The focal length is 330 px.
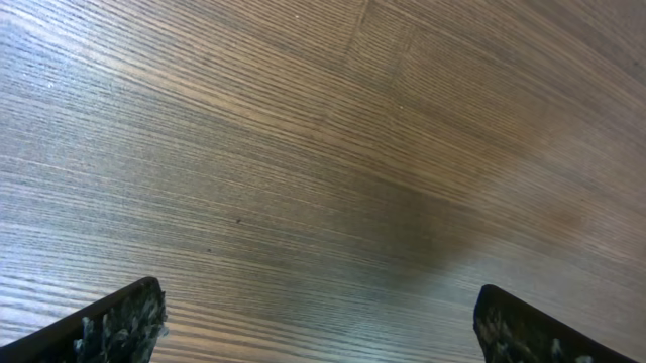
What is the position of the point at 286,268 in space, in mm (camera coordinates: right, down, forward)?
(-26, 59, 223)

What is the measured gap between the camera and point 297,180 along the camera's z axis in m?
0.21

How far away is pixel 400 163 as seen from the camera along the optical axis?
0.23 metres

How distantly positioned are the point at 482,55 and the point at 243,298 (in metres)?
0.24

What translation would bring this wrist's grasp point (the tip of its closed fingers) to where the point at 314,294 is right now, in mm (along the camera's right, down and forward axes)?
(-6, 47, 139)

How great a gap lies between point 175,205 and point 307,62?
118mm

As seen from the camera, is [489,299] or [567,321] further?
[567,321]

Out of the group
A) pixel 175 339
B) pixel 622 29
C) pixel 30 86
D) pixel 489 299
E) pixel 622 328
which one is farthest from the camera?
pixel 622 328

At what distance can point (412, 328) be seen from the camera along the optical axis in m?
0.27

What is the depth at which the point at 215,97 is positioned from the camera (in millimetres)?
190

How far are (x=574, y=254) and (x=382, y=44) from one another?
26.9 centimetres

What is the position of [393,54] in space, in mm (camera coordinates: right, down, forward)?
(46, -84, 215)

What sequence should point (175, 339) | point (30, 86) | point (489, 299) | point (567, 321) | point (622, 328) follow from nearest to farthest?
point (489, 299), point (30, 86), point (175, 339), point (567, 321), point (622, 328)

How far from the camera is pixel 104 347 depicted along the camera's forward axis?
7.1 centimetres

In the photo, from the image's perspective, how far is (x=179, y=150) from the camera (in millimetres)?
190

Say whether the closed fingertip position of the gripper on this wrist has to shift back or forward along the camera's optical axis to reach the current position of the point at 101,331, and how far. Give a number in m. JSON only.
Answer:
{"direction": "back", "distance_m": 0.026}

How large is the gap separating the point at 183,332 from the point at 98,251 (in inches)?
2.90

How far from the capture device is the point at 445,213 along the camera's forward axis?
25.2cm

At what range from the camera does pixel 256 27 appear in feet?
0.62

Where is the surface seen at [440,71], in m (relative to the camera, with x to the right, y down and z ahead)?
(0.082, -0.078, 0.227)

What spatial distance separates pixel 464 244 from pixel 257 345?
0.18 metres

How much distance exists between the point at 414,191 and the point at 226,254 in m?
0.14

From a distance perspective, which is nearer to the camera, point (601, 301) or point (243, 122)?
point (243, 122)

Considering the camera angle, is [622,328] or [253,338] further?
[622,328]

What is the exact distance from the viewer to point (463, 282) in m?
0.27

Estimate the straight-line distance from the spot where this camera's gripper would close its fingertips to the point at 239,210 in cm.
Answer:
12.4

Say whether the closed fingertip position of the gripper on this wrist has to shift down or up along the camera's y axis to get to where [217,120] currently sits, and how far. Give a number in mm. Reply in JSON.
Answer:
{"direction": "up", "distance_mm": 70}
